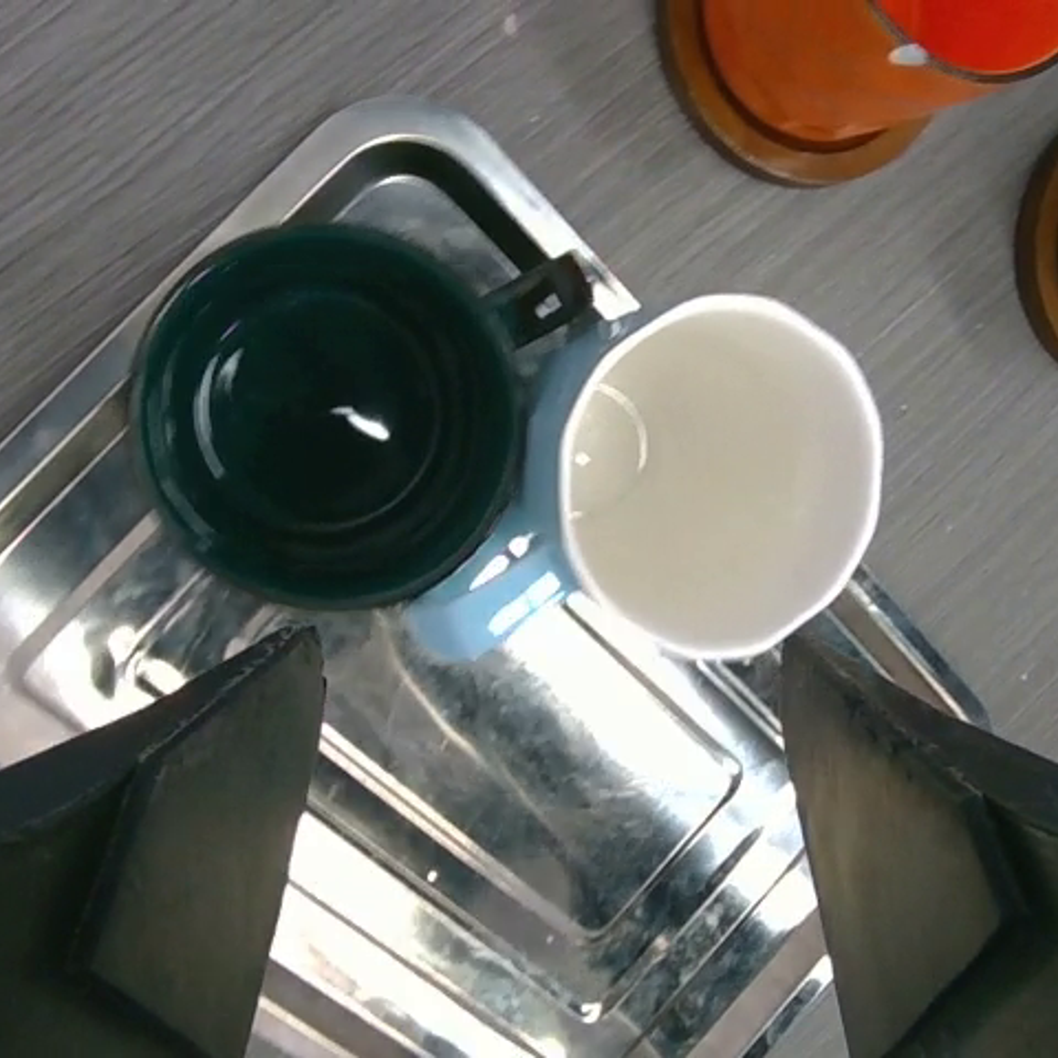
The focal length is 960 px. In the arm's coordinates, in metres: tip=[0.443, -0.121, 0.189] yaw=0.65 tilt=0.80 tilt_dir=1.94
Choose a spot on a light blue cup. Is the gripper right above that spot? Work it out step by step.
Light blue cup: pixel (697, 501)
Spot straight below the gripper: (461, 575)
Gap right in the image ≈ 0.068 m
Gap up in the image ≈ 0.014 m
Image right, in the arm's axes = (cos(yaw), sin(yaw)) = (cos(0.65), sin(0.65)) = (0.796, 0.605)
Image up, in the arm's axes = (-sin(yaw), cos(yaw)) = (-0.605, 0.796)
Move = gap right × image right + gap up × image up = 0.068 × (0.796, 0.605) + 0.014 × (-0.605, 0.796) = (0.046, 0.052) m
New position = tip + move = (0.443, -0.121) + (0.046, 0.052) = (0.489, -0.069) m
Length of the move = √(0.046² + 0.052²) = 0.069 m
Lined up (within 0.02 m)? 0.069 ≥ 0.02, so no
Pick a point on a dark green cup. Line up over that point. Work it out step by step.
Dark green cup: pixel (327, 413)
Spot straight below the gripper: (461, 575)
Gap right in the image ≈ -0.025 m
Gap up in the image ≈ 0.038 m
Image right, in the arm's axes = (cos(yaw), sin(yaw)) = (cos(0.65), sin(0.65)) = (0.796, 0.605)
Image up, in the arm's axes = (-sin(yaw), cos(yaw)) = (-0.605, 0.796)
Move = gap right × image right + gap up × image up = -0.025 × (0.796, 0.605) + 0.038 × (-0.605, 0.796) = (-0.043, 0.015) m
New position = tip + move = (0.443, -0.121) + (-0.043, 0.015) = (0.400, -0.106) m
Length of the move = √((-0.043)² + 0.015²) = 0.046 m
Lined up before the move (within 0.02 m)? 0.046 ≥ 0.02, so no
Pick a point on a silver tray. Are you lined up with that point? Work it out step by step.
Silver tray: pixel (554, 902)
Spot straight below the gripper: (461, 575)
Gap right in the image ≈ 0.051 m
Gap up in the image ≈ -0.139 m
Image right, in the arm's axes = (cos(yaw), sin(yaw)) = (cos(0.65), sin(0.65)) = (0.796, 0.605)
Image up, in the arm's axes = (-sin(yaw), cos(yaw)) = (-0.605, 0.796)
Move = gap right × image right + gap up × image up = 0.051 × (0.796, 0.605) + (-0.139) × (-0.605, 0.796) = (0.125, -0.080) m
New position = tip + move = (0.443, -0.121) + (0.125, -0.080) = (0.568, -0.201) m
Length of the move = √(0.125² + (-0.080)²) = 0.148 m
Lined up (within 0.02 m)? 0.148 ≥ 0.02, so no
